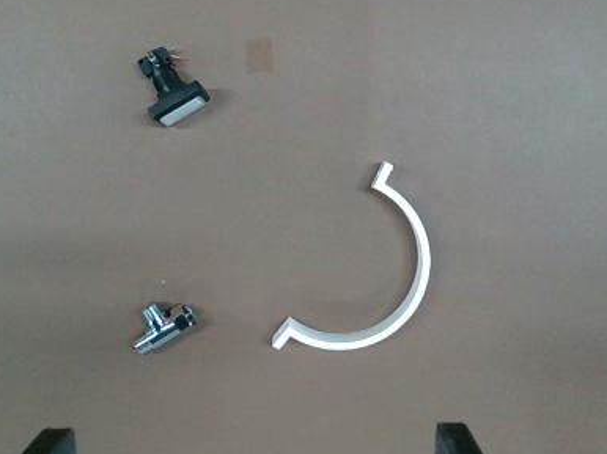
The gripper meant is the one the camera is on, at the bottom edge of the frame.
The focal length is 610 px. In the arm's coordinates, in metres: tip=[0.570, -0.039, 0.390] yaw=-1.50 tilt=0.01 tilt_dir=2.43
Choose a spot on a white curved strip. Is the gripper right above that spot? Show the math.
White curved strip: at (290, 329)
Going straight down, the gripper lands at: (290, 236)
Gap right in the picture: about -0.002 m
Gap up in the picture: about -0.081 m
Picture right, in the arm's axes = (cos(yaw), sin(yaw)) = (cos(-1.50), sin(-1.50)) = (0.071, -0.997)
Picture up, in the arm's axes = (-sin(yaw), cos(yaw)) = (0.997, 0.071)
Move = gap right * picture right + gap up * picture up = -0.002 * (0.071, -0.997) + (-0.081) * (0.997, 0.071) = (-0.081, -0.004) m
Goal = tip + move = (0.570, -0.039) + (-0.081, -0.004) = (0.489, -0.043) m
Length of the move = sqrt((-0.081)^2 + (-0.004)^2) = 0.081 m
Lined up (within 0.02 m)? 0.081 >= 0.02, so no
